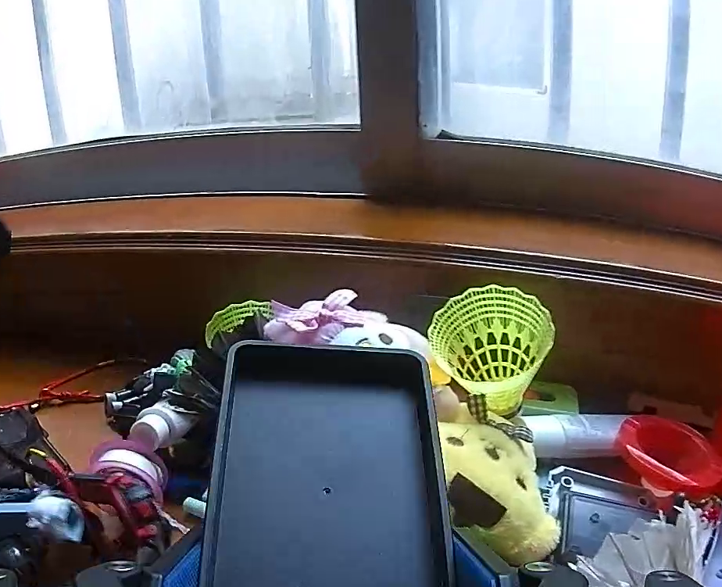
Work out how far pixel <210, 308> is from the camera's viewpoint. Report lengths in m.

About 0.408 meters

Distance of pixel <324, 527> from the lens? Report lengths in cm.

About 12.9 centimeters

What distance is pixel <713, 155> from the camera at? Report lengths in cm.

About 50.4 centimeters

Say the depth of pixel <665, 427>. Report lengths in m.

About 0.311 meters

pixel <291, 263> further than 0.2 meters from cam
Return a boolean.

True

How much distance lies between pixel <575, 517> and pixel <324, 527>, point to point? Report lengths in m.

About 0.181 meters

